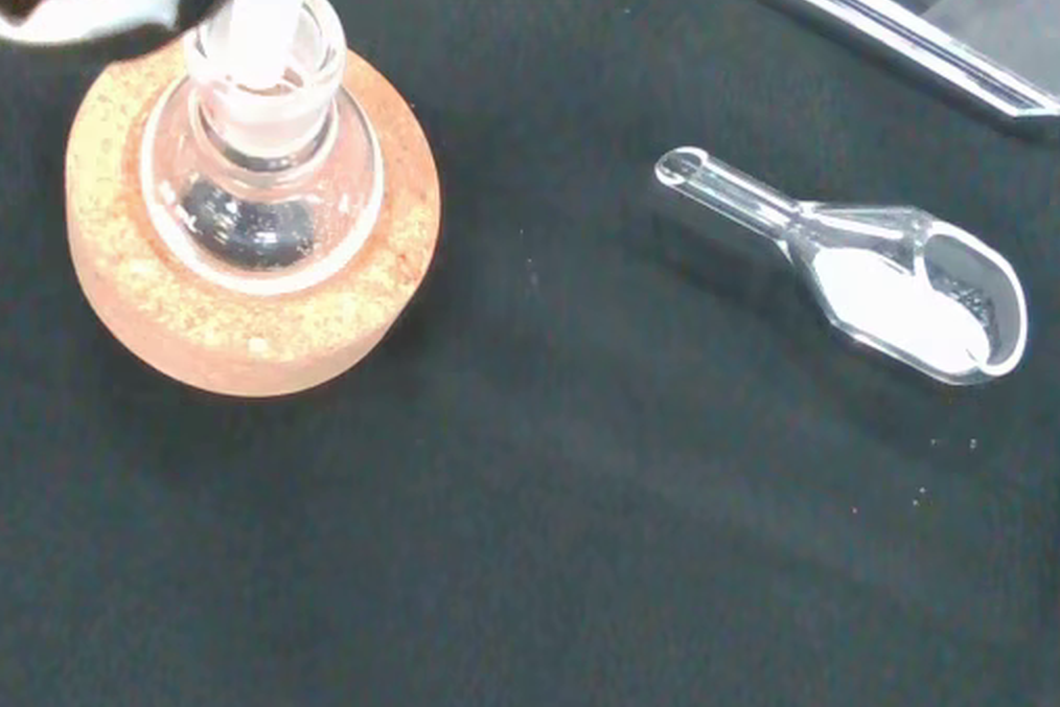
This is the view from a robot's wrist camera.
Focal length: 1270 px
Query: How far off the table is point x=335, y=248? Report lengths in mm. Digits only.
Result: 33
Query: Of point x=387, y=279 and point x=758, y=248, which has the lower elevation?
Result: point x=758, y=248
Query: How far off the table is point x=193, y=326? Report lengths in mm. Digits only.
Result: 28
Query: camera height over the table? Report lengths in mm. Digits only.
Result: 279
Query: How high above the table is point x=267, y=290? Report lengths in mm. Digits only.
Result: 29
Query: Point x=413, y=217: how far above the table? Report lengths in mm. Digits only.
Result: 29
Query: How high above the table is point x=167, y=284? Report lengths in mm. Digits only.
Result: 29
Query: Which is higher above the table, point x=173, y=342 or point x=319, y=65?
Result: point x=319, y=65
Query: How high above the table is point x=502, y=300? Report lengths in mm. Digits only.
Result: 0
